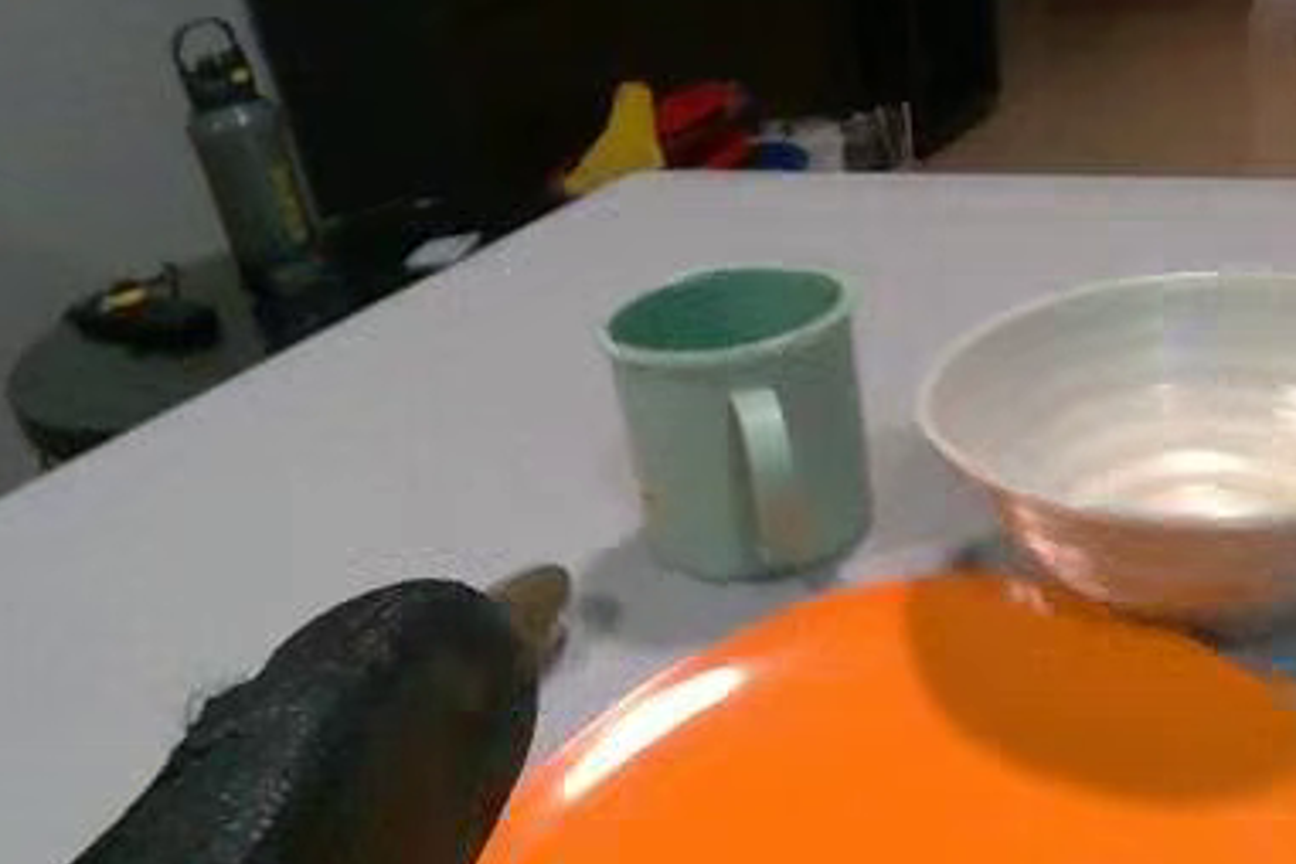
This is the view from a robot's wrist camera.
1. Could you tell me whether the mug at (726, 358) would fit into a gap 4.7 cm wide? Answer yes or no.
No.
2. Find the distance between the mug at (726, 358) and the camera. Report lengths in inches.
It's about 15.6 in away.
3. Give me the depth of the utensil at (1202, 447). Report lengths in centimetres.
43.3 cm.
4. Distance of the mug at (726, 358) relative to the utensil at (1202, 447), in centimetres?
About 15.1 cm, straight-line.
